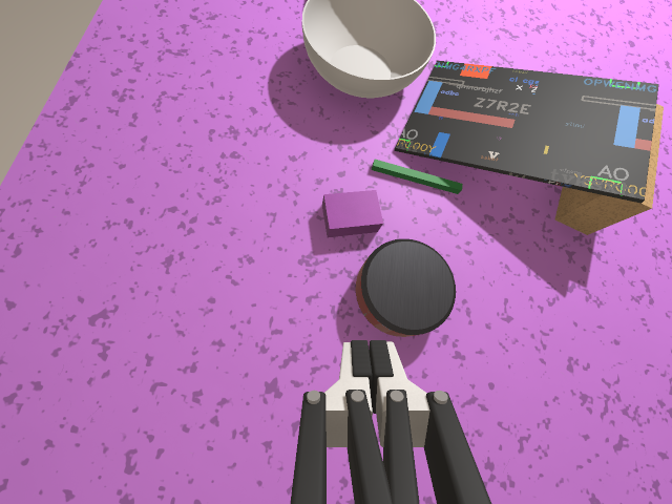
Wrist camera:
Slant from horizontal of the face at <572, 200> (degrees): 90
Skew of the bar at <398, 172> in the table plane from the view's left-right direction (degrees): 14
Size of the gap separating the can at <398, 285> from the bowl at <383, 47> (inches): 6.3
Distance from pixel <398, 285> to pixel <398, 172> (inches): 5.1
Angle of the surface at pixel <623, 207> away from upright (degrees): 0
